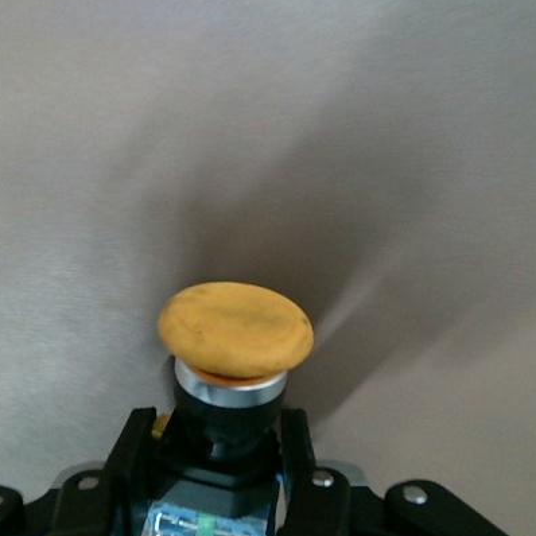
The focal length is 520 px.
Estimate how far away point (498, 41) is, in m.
0.133
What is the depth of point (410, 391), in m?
0.166
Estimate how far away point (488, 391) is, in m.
0.164
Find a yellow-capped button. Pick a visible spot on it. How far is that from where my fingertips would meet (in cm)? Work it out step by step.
Where the fingertips would meet: at (217, 435), depth ≈ 16.4 cm
Yellow-capped button: at (232, 330), depth ≈ 12.5 cm
Ahead = object depth - fingertip depth = 12.5 - 16.4 = -3.9 cm
Right of the fingertips ≈ 0.6 cm
Down from the fingertips ≈ -3.9 cm
Straight-line distance = √(ahead² + right² + down²) = √((-3.9)² + 0.6² + (-3.9)²) = 5.5 cm
